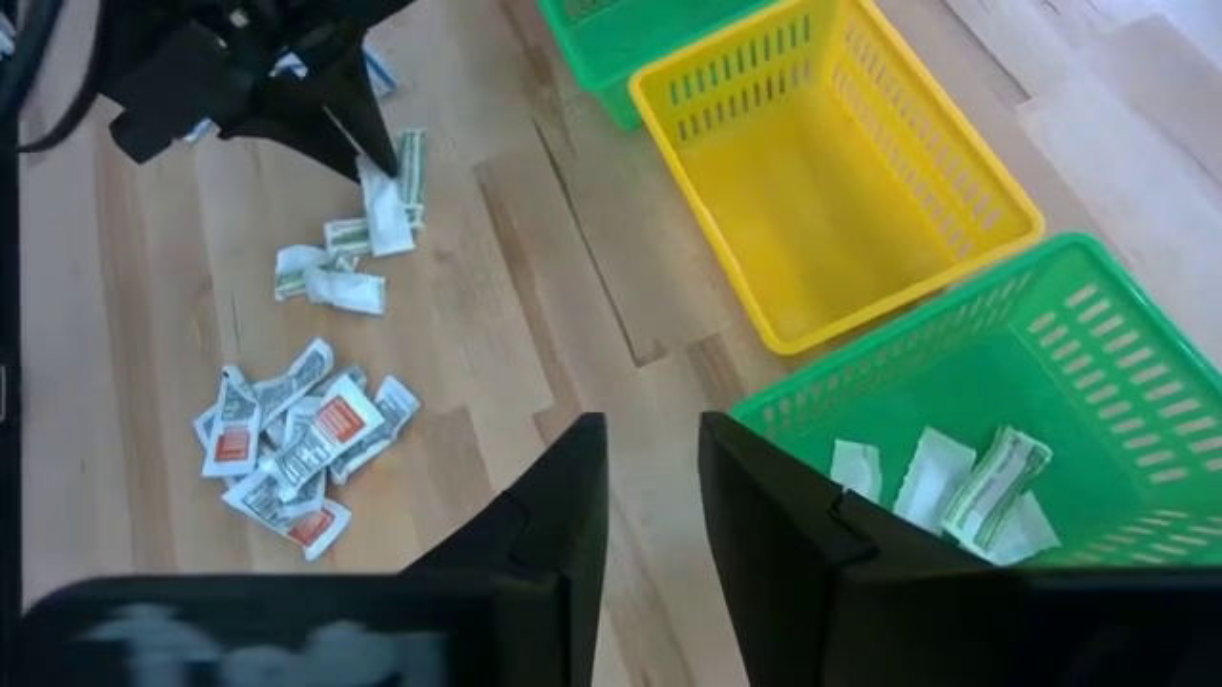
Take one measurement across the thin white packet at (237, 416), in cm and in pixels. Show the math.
Real size ≈ 5.2 cm
Edges: (227, 476), (244, 380)
Size in pixels = sqrt((244 - 227)^2 + (476 - 380)^2) = 97 px
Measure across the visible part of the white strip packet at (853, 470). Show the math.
Real size ≈ 2.0 cm
Edges: (832, 466), (881, 476)
Size in pixels = sqrt((881 - 832)^2 + (476 - 466)^2) = 50 px
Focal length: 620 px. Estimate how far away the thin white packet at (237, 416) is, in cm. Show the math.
Depth = focal length * real size / size in pixels = 620 * 5.2 / 97 = 33.2 cm
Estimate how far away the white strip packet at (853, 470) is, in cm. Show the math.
Depth = focal length * real size / size in pixels = 620 * 2.0 / 50 = 24.8 cm
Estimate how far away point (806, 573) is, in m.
0.064
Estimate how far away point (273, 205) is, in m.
0.388
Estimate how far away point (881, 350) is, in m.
0.234
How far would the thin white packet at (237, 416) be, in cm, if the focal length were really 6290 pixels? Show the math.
Depth = focal length * real size / size in pixels = 6290 * 5.2 / 97 = 337.2 cm
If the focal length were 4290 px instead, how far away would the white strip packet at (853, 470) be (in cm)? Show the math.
Depth = focal length * real size / size in pixels = 4290 * 2.0 / 50 = 171.6 cm
